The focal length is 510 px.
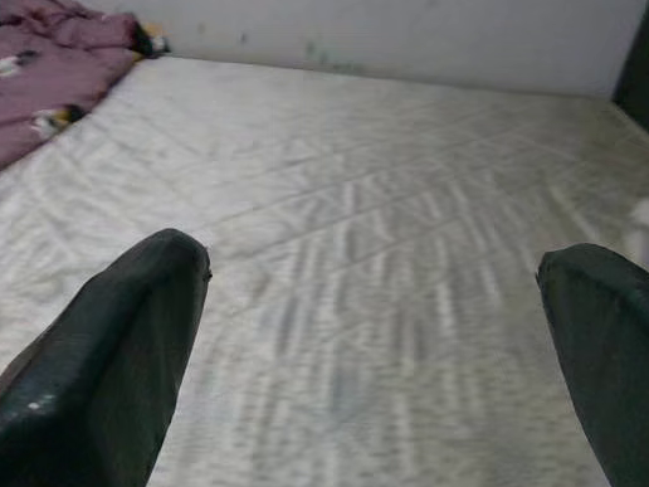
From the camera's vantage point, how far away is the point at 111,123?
1.03 m

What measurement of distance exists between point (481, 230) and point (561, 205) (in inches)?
7.66

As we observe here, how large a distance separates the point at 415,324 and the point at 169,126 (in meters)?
0.68

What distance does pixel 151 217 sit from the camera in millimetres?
786

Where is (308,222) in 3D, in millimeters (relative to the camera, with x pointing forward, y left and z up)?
(799, 25, 33)

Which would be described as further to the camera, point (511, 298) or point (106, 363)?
point (511, 298)

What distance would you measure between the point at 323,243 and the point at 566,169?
0.57 m

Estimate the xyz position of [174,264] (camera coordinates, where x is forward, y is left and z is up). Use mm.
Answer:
(84, 25, -4)

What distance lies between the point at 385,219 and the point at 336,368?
0.32m

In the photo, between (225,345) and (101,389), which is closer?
(101,389)

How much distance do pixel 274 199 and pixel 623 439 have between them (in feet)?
2.58

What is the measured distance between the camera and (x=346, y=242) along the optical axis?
763 mm

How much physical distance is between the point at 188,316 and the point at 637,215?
809 mm

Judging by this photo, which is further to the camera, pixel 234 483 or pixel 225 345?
pixel 225 345

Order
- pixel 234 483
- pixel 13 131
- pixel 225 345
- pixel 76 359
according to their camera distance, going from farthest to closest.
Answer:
1. pixel 13 131
2. pixel 225 345
3. pixel 234 483
4. pixel 76 359

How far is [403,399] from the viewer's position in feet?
1.78

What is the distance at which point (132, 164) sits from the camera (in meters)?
0.91

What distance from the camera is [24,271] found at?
2.209 feet

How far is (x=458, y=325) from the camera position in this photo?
0.64 metres

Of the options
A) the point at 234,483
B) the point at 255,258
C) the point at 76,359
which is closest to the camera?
the point at 76,359

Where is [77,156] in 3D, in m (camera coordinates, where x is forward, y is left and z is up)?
(0.924, 0.445, 0.156)

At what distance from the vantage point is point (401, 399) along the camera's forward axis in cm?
54.3

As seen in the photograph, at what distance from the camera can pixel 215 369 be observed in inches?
22.01
